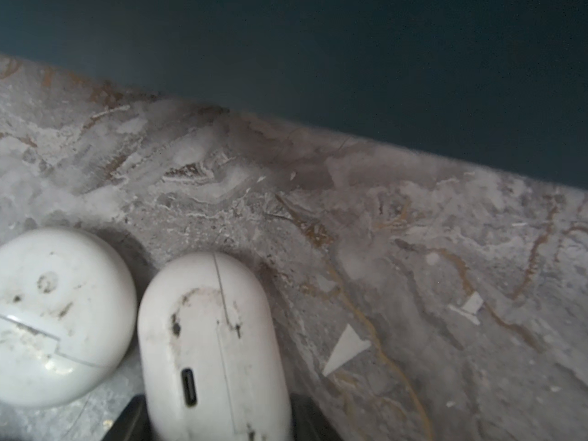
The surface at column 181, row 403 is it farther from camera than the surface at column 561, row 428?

no

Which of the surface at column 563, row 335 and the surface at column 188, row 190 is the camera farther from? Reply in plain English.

The surface at column 563, row 335 is deeper.

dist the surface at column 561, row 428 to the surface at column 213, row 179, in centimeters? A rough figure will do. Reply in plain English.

Around 14 cm.

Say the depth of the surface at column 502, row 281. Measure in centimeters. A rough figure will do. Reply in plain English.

Depth: 13 cm.

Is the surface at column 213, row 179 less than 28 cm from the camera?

yes

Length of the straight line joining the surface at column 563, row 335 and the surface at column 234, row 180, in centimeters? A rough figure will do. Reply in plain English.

Looks like 13 cm.

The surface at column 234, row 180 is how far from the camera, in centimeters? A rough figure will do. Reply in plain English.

That's 12 cm.

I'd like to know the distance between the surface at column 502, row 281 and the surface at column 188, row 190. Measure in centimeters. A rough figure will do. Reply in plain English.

It's about 12 cm.

